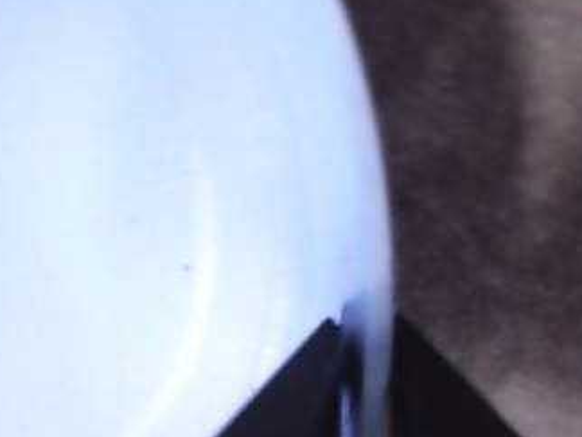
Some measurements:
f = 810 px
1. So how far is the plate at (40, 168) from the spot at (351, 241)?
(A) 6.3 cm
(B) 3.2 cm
A
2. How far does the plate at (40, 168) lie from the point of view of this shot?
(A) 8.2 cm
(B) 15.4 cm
B
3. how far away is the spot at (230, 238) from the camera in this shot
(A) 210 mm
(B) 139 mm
B
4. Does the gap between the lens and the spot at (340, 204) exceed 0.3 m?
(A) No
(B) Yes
A
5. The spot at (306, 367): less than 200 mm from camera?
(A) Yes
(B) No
A
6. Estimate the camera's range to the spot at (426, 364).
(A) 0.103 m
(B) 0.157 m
A
